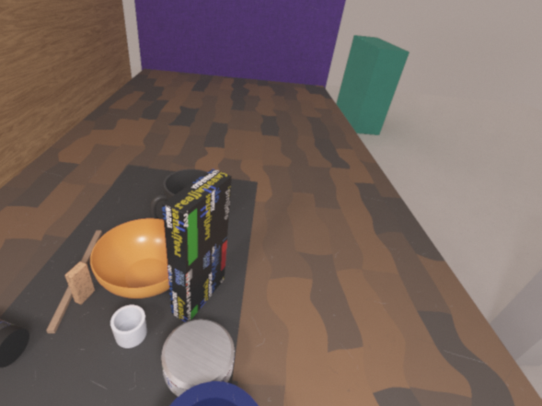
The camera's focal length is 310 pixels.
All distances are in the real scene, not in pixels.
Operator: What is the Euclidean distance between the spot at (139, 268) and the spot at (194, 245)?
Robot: 18.3 centimeters
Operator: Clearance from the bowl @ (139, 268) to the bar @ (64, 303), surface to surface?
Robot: 3.9 centimeters
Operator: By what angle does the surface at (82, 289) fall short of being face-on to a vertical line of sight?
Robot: 90°
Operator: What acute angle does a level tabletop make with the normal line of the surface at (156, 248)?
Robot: 54°
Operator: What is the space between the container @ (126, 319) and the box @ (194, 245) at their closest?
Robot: 3.6 centimeters
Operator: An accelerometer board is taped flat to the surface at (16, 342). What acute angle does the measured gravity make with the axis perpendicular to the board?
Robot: 90°
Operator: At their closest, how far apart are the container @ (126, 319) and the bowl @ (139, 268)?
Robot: 1.1 centimeters
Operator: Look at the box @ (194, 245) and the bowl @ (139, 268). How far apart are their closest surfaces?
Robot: 0.7 centimeters
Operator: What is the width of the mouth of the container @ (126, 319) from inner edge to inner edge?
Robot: 3.4 centimeters
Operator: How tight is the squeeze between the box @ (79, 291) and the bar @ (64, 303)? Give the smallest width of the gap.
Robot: 0.7 centimeters
